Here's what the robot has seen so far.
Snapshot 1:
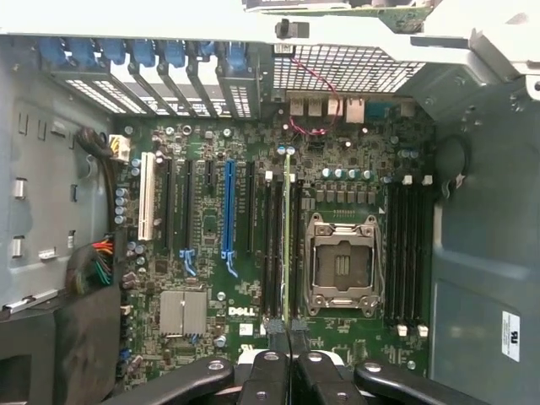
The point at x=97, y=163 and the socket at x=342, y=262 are 25.5 centimetres apart.
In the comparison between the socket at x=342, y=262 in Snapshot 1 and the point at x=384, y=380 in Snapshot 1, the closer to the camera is the point at x=384, y=380 in Snapshot 1.
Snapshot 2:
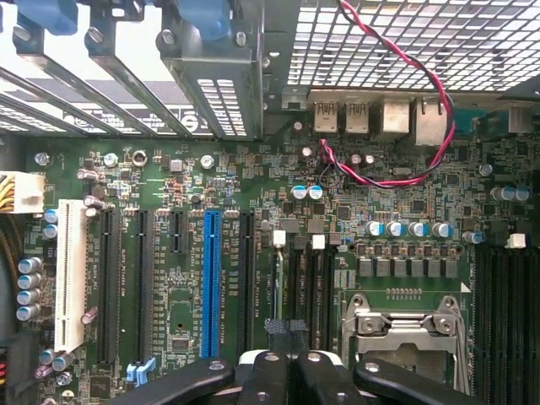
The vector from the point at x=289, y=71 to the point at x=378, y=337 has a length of 15.6 centimetres.
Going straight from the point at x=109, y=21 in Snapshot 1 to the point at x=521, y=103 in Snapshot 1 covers 26.1 centimetres.
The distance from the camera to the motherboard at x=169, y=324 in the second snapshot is 20.0 centimetres.
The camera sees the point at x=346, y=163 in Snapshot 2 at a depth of 20.1 centimetres.
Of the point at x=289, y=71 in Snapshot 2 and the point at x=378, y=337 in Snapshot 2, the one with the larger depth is the point at x=378, y=337 in Snapshot 2.
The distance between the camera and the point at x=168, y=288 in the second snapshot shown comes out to 20.1 centimetres.
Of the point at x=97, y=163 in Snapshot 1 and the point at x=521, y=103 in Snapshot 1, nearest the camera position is the point at x=521, y=103 in Snapshot 1.
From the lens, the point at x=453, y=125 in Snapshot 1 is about 29.7 centimetres away.
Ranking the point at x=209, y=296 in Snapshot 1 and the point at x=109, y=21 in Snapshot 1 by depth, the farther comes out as the point at x=209, y=296 in Snapshot 1.
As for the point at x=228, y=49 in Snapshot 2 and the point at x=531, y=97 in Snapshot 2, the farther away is the point at x=531, y=97 in Snapshot 2.
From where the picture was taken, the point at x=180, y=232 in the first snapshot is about 33.4 centimetres away.
